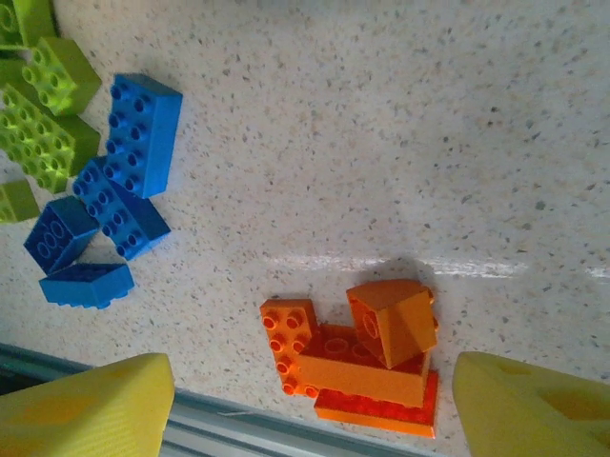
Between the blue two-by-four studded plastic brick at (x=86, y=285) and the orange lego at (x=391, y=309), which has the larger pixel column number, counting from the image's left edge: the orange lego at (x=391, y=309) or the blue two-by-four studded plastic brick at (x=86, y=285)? the orange lego
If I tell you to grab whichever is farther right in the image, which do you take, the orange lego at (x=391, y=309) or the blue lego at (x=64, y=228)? the orange lego
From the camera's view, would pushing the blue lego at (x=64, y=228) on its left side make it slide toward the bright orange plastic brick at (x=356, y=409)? yes
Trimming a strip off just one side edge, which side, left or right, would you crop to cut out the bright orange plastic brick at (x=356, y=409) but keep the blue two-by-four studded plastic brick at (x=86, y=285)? right
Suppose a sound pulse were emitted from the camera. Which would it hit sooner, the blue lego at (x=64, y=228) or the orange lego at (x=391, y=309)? the orange lego
